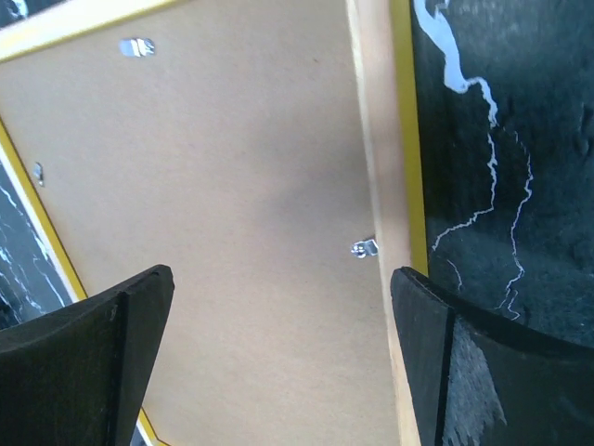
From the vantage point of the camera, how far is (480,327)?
8.6 centimetres

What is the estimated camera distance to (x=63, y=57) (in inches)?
9.75

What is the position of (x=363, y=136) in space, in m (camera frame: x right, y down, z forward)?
(0.028, -0.037, 0.172)

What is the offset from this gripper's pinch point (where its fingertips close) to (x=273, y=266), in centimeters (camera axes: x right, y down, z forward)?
(-0.7, 0.6, 8.9)

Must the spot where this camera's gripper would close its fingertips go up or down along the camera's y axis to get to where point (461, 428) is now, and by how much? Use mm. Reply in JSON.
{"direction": "down", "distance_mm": 26}

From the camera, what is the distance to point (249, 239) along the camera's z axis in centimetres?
23.7

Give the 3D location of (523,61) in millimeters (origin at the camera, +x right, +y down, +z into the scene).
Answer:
(74, -53, 130)

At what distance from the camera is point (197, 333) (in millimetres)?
320

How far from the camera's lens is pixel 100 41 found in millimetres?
224

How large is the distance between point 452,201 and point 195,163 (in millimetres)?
141

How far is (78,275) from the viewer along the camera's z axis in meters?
0.385

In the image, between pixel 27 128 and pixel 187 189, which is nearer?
pixel 187 189

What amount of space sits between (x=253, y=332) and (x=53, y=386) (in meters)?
0.207

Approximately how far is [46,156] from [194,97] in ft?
0.583

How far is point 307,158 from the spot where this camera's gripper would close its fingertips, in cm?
6.7

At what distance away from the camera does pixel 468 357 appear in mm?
84

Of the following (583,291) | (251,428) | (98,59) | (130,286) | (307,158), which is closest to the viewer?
(130,286)

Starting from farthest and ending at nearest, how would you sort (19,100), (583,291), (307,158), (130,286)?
(19,100), (307,158), (583,291), (130,286)

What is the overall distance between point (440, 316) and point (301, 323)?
15.8 cm

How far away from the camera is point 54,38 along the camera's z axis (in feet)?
0.779

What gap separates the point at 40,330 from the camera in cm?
8.5

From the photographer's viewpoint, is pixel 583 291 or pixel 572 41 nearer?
pixel 572 41

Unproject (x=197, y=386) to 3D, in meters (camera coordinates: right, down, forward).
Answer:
(-0.091, 0.149, 0.366)

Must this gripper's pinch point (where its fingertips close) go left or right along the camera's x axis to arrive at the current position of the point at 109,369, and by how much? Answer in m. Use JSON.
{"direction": "left", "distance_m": 0.040}

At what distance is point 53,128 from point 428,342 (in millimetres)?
298

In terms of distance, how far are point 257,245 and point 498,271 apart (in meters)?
0.128

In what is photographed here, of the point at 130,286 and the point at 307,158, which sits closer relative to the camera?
the point at 130,286
